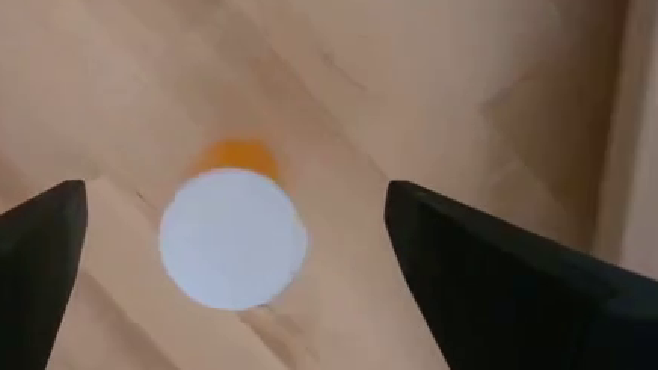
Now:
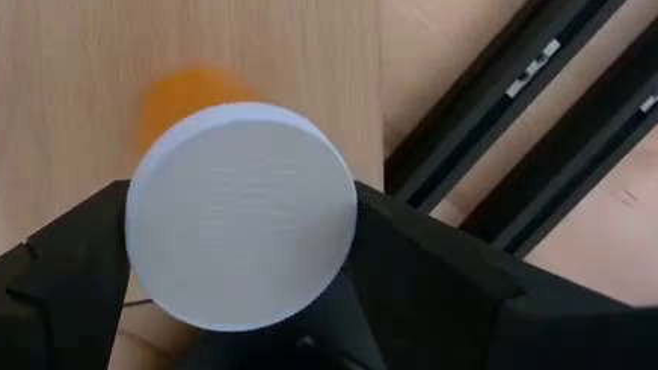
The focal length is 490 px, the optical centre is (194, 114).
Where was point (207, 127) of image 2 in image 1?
moved
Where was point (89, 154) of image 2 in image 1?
out of view
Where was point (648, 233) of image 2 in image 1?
out of view
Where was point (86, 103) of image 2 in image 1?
out of view
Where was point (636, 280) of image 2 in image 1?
out of view
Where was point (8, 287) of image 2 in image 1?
on the gripper
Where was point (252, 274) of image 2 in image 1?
out of view
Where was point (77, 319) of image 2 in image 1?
on the gripper
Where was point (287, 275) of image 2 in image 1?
out of view
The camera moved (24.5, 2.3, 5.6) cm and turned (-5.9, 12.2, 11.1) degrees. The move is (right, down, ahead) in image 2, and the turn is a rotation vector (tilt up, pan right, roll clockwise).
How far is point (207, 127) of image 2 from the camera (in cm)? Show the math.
Match in image 1: it moved, so can't triangulate
Estimated depth: about 9.0 cm
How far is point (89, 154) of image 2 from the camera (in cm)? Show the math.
Match in image 1: out of view, so can't triangulate
Estimated depth: about 15.2 cm
